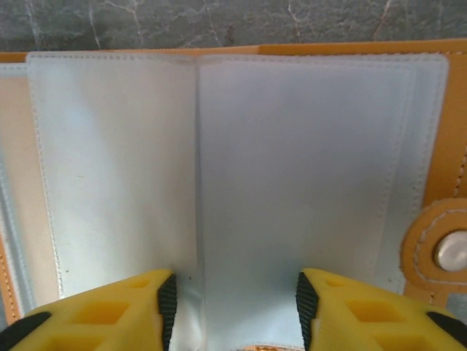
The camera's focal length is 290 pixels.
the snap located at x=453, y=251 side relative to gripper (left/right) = right
